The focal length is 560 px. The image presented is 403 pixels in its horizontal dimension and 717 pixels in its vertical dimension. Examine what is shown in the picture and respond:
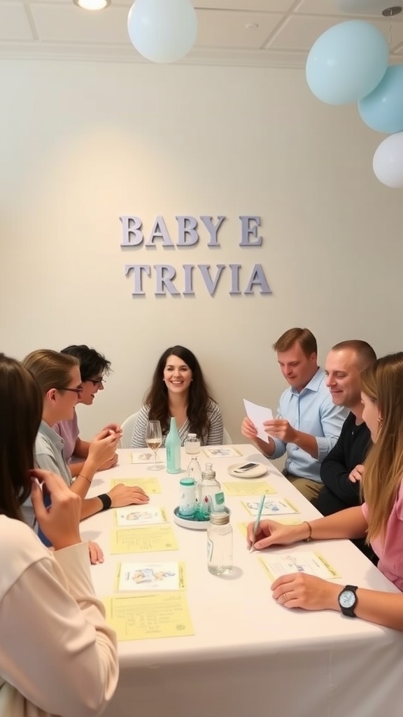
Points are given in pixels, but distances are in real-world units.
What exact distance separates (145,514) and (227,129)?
2.41 metres

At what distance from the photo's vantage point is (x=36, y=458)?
1744mm

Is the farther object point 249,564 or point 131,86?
point 131,86

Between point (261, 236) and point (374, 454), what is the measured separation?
2.17 metres

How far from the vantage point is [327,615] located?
1272mm

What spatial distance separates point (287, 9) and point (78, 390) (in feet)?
6.89

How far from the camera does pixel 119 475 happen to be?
7.79ft

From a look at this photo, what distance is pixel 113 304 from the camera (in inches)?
132

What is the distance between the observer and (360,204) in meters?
3.53

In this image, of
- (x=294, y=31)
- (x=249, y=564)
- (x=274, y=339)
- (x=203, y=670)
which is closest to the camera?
(x=203, y=670)

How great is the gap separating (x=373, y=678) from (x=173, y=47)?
225cm

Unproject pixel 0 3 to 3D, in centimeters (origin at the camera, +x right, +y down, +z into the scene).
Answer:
(-93, -165, 260)

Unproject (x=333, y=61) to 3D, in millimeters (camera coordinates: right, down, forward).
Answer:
(537, -1206, 2283)

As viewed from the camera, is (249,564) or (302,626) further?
(249,564)

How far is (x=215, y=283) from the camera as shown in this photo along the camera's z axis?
3.42 meters

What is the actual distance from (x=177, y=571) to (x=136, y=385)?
6.62 ft

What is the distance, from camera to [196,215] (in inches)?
133

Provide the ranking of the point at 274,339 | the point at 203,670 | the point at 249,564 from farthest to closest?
the point at 274,339
the point at 249,564
the point at 203,670

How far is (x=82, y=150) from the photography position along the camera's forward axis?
10.7 ft

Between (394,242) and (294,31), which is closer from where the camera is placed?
(294,31)

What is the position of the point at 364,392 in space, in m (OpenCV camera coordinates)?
(0.47, 0.10, 1.63)

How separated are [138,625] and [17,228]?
102 inches

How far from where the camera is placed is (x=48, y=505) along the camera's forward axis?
1284 millimetres
